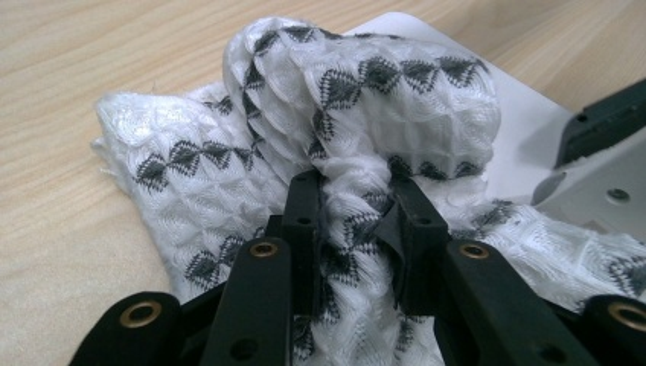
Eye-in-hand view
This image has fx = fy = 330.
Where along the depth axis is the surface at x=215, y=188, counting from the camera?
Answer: Roughly 9.2cm
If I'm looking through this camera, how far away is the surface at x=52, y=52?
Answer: Roughly 14.6cm
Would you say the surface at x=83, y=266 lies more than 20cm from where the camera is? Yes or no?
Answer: No
